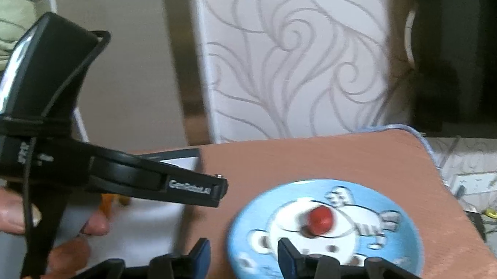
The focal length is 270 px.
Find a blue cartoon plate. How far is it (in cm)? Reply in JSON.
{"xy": [367, 224], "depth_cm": 30.0}
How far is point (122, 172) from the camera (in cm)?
11.6
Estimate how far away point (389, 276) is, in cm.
7.7
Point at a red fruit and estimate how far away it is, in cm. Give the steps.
Pixel: (321, 219)
Edge pixels: (307, 221), (333, 219)
Size in the image = √((333 − 307)² + (221 − 219)²) = 26 px
True size ≈ 2.9 cm
Depth = focal length × true size ÷ size in the image = 270 × 2.9 ÷ 26 = 30.1 cm
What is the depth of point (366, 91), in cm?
56.3
